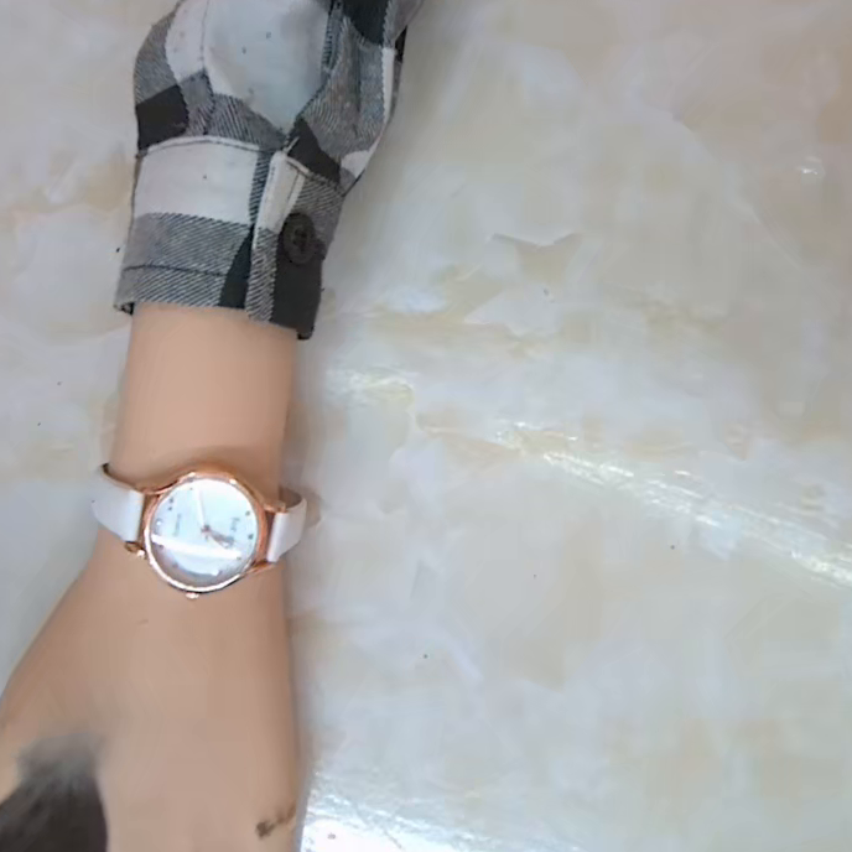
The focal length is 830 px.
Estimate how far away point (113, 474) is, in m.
0.230
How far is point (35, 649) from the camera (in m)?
0.233
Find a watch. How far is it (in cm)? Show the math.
Location: (203, 533)
Edge pixels: (96, 499), (281, 558)
Size in pixels = sqrt((281 - 96)^2 + (558 - 499)^2) = 194 px
True size: about 5.2 cm
Distance from the camera = focal length * true size / size in pixels = 830 * 5.2 / 194 = 22.2 cm
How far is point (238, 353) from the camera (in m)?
0.229
